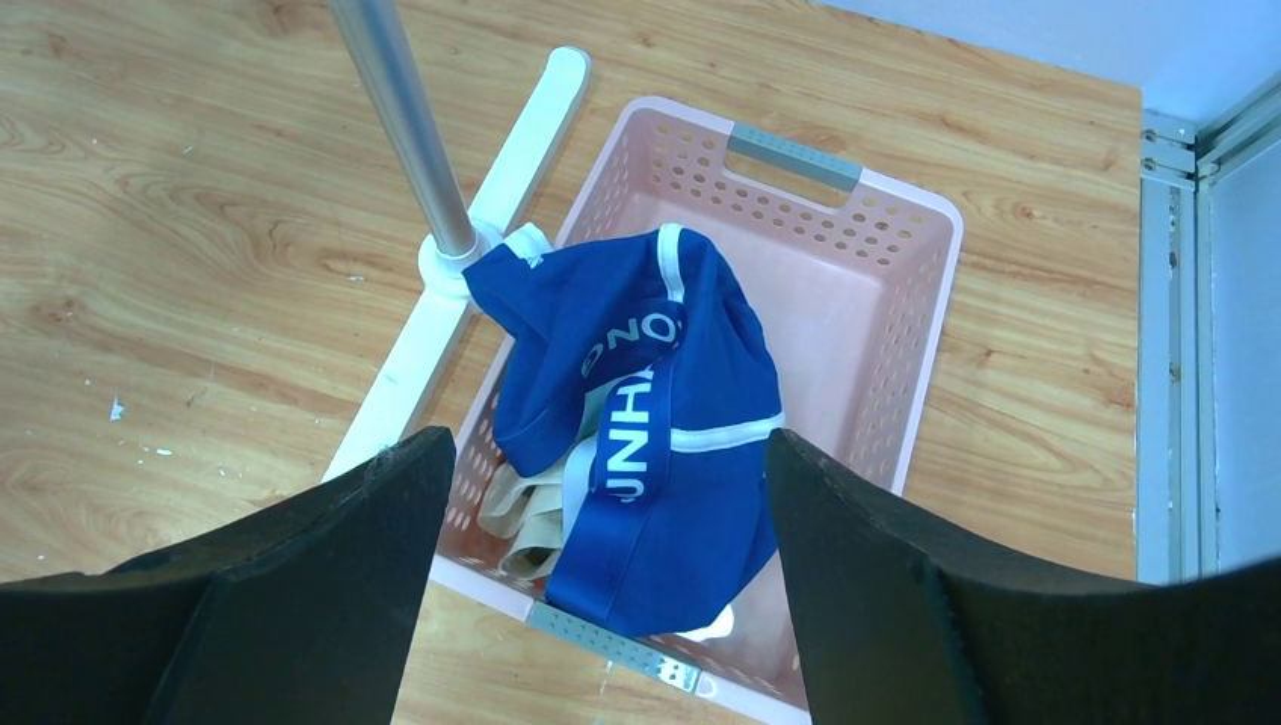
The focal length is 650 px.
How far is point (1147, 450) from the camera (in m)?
0.43
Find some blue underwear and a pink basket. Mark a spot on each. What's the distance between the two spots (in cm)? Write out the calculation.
Blue underwear: at (650, 408), depth ≈ 26.2 cm
Pink basket: at (892, 302), depth ≈ 42.1 cm
Offset in the image plane ≈ 17.1 cm
Depth offset = 42.1 - 26.2 = 15.9 cm
Straight-line distance = √(offset in the image plane² + depth offset²) = √(17.1² + 15.9²) = 23.3 cm
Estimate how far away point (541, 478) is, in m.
0.32
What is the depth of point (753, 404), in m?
0.30
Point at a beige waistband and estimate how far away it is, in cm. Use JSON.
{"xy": [529, 515], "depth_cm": 34.1}
